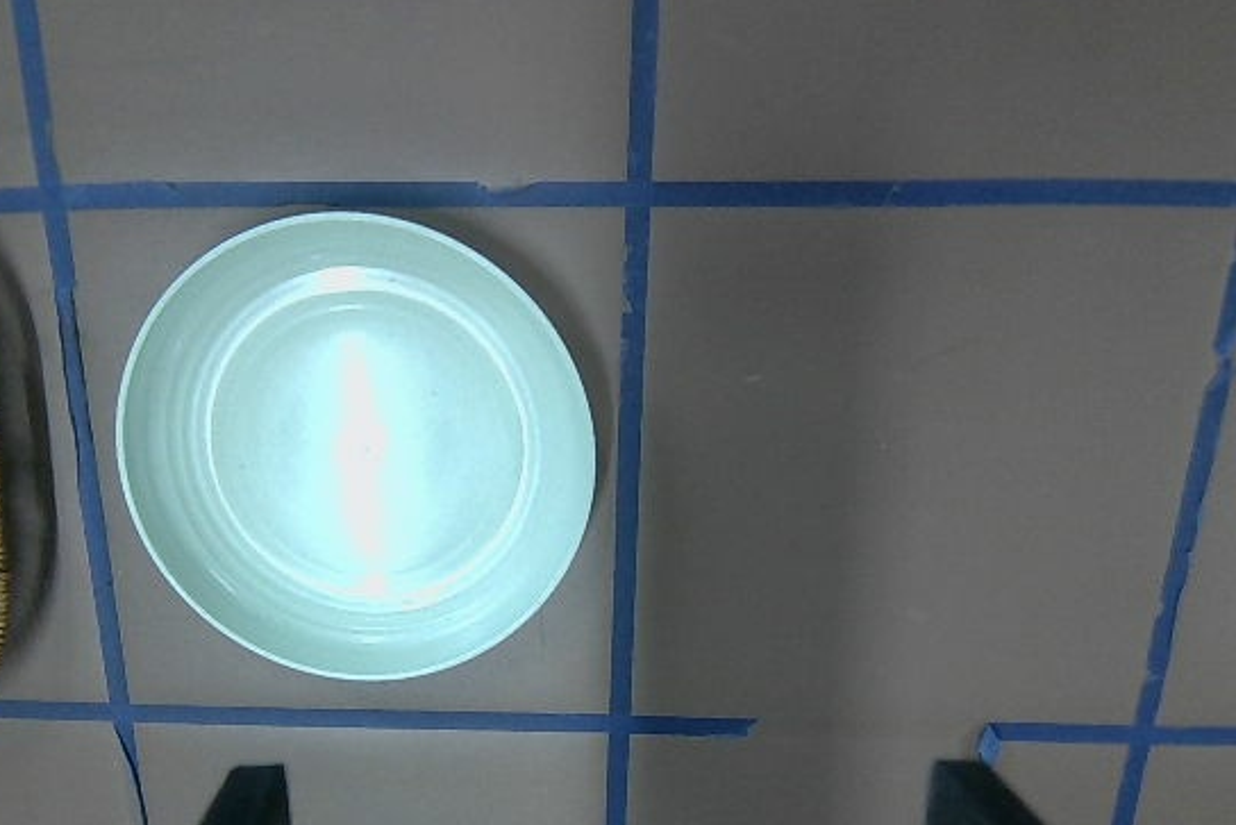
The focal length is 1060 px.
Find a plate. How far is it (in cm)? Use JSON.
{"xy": [357, 464], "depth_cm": 45.3}
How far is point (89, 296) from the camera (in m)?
0.444
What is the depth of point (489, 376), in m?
0.437
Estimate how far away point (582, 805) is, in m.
0.511
